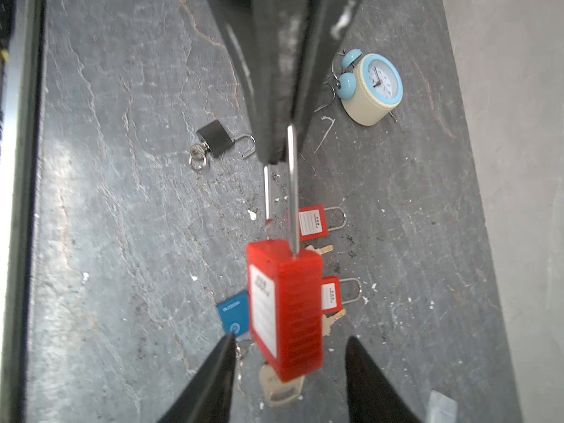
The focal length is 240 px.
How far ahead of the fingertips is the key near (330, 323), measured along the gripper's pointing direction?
About 0.152 meters
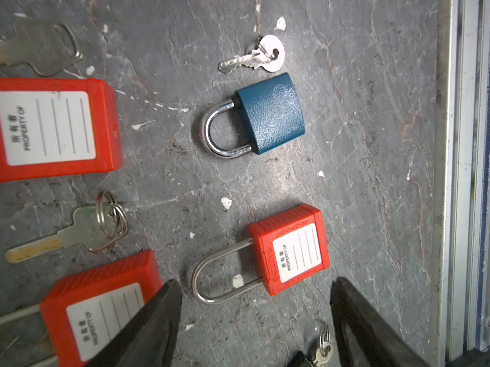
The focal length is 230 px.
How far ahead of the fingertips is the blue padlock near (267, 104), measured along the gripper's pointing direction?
About 0.071 meters
